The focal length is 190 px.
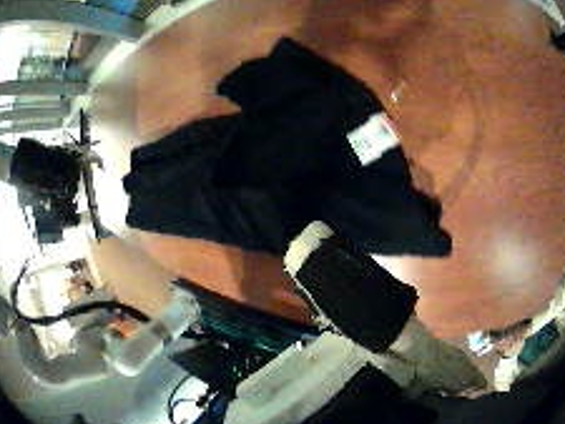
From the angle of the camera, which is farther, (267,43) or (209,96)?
(209,96)

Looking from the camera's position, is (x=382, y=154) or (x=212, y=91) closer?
(x=382, y=154)

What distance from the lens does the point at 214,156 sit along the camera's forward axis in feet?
0.850

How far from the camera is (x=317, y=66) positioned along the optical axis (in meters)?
0.182

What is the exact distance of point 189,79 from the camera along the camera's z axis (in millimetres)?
270

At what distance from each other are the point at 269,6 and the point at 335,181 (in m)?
0.285

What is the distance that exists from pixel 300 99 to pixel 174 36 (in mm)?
348

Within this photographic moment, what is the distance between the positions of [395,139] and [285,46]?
178 millimetres

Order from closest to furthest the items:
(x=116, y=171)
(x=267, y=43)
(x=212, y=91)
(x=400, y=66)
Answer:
(x=400, y=66)
(x=267, y=43)
(x=212, y=91)
(x=116, y=171)

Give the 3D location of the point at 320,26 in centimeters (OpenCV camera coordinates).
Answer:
(5.5, -24.1, 17.2)

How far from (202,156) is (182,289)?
0.509 m

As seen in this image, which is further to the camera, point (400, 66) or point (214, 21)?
point (214, 21)

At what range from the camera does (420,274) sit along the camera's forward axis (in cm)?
23.4

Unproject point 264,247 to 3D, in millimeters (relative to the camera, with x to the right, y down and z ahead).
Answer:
(-26, 53, 285)

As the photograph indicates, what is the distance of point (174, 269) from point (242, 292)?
223 mm

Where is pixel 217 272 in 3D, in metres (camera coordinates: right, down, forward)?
(-0.136, 0.132, 0.390)

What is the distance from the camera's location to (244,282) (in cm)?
36.6

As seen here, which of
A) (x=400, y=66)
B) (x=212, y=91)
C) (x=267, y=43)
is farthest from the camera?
(x=212, y=91)

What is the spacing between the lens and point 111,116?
1.373 ft

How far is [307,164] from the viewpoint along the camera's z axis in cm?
21.4

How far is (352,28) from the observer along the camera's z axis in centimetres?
16.0

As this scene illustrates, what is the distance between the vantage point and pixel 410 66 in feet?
0.508

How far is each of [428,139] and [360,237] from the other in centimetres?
14.1
